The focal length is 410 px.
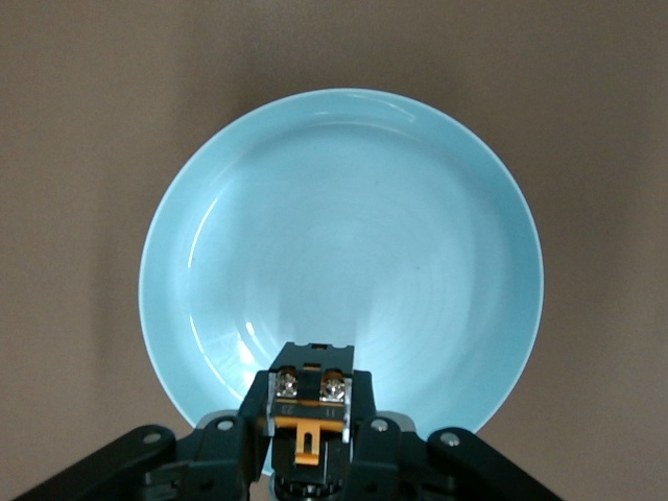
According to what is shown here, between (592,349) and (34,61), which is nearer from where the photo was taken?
(34,61)

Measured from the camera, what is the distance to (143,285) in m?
0.174

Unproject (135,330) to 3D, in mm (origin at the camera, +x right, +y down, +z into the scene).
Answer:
(-98, 37, 196)

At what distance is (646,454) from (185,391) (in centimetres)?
26.1

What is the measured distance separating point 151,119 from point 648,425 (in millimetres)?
313

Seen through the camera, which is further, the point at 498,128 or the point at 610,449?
the point at 610,449

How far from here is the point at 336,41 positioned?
0.612 ft

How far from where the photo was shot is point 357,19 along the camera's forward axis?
0.186 meters

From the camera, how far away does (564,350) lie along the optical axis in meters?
0.220

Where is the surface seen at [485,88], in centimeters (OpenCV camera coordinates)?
(7.3, -8.1, 19.6)

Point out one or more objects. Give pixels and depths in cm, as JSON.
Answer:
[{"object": "orange switch", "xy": [311, 403], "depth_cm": 13.0}]

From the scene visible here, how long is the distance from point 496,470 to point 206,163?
154 millimetres

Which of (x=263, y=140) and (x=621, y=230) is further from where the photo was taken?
(x=621, y=230)

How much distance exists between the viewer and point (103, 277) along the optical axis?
0.191m

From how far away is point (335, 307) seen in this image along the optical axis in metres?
0.198

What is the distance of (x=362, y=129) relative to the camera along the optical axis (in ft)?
0.606

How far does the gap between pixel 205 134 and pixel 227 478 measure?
0.489 feet

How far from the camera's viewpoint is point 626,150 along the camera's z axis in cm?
20.8
